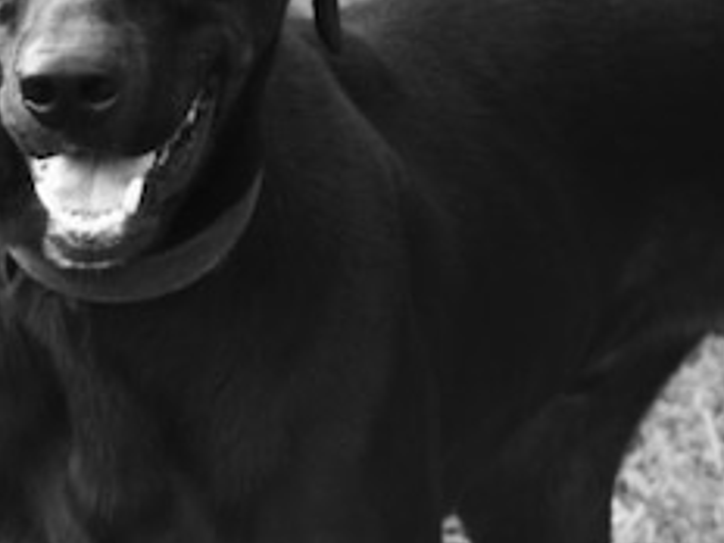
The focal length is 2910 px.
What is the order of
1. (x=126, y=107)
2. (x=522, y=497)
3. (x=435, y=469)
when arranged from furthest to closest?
(x=522, y=497) → (x=435, y=469) → (x=126, y=107)

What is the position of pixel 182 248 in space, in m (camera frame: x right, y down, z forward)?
(-0.19, -0.03, 3.14)

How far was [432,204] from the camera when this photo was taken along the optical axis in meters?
3.49

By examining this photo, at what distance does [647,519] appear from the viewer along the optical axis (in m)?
4.76

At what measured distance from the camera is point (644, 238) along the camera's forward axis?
3.78m

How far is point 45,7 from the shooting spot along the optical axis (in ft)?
9.42

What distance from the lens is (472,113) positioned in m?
3.62

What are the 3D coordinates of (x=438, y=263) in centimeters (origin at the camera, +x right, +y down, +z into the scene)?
(9, -1, 345)

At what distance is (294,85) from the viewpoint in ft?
11.0

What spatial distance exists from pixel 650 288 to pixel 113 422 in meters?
0.94

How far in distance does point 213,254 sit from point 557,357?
71cm

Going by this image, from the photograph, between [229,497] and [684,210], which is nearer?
[229,497]

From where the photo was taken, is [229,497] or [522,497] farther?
[522,497]

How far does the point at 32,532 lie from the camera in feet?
10.5

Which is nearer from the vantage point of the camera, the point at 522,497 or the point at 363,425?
the point at 363,425

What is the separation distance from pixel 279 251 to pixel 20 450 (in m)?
0.36

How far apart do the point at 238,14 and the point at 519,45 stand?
742mm

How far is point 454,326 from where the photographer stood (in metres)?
3.46

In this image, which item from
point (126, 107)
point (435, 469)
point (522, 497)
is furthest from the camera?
point (522, 497)

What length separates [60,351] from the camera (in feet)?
10.5

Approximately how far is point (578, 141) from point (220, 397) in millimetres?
728

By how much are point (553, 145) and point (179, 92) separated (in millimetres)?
858

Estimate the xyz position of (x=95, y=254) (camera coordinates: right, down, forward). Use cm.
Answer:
(-28, -2, 300)
